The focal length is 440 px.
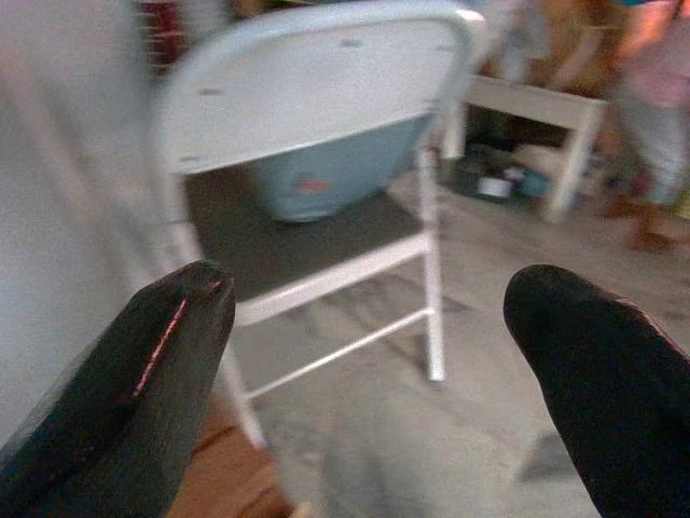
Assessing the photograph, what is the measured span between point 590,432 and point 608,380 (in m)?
0.011

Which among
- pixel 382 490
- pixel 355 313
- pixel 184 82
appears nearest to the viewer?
pixel 184 82

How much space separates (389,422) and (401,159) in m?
0.510

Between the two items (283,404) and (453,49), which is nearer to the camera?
(453,49)

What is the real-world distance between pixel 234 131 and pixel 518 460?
766 millimetres

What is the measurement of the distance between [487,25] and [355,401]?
2.313ft

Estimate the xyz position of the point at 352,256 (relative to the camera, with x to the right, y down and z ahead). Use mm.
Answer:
(4, -4, 672)

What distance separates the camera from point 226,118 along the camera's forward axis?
1.464 ft

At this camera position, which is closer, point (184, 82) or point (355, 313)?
point (184, 82)

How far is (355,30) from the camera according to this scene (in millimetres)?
431

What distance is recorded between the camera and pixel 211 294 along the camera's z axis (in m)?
0.083

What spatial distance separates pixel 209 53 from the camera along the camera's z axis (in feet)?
1.227

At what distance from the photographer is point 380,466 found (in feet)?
2.677

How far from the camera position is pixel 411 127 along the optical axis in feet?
2.158

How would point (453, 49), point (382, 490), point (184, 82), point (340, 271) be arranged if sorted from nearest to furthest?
point (184, 82), point (453, 49), point (340, 271), point (382, 490)

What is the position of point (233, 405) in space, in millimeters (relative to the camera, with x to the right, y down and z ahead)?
(-186, 234, 704)

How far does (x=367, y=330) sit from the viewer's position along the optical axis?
1055 millimetres

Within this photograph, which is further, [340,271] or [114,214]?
[114,214]

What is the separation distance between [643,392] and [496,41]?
63.6cm

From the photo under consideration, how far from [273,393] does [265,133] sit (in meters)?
0.604

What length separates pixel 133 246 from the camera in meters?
0.886

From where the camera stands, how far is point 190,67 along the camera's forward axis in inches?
14.88

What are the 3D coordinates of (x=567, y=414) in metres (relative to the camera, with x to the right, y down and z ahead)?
(0.040, 0.029, 0.080)
